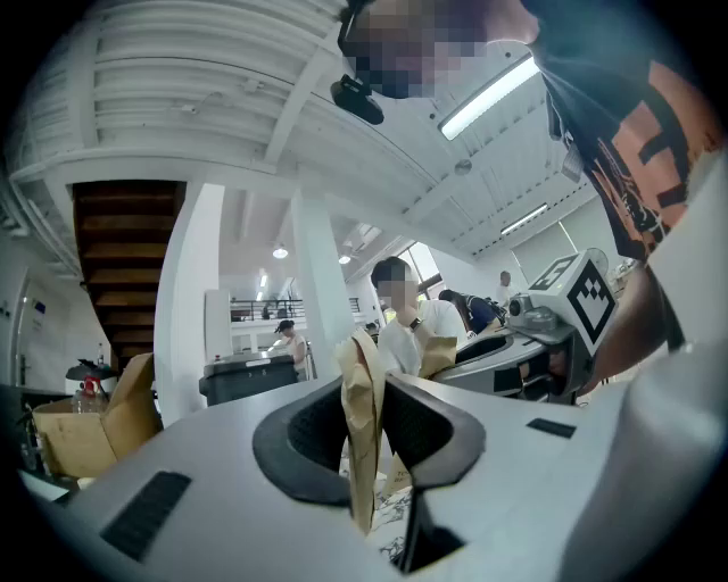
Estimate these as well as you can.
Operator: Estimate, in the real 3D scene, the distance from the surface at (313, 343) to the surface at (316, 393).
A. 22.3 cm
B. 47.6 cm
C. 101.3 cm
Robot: C. 101.3 cm
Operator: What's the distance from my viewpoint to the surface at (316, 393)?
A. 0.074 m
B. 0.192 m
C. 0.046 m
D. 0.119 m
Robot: A. 0.074 m
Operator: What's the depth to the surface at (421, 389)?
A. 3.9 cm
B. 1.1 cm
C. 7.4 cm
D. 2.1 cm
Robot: C. 7.4 cm
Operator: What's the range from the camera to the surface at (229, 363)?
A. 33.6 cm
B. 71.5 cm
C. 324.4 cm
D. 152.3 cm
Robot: B. 71.5 cm
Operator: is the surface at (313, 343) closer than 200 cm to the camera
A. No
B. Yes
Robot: B. Yes
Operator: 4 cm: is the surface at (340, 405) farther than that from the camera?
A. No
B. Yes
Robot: B. Yes
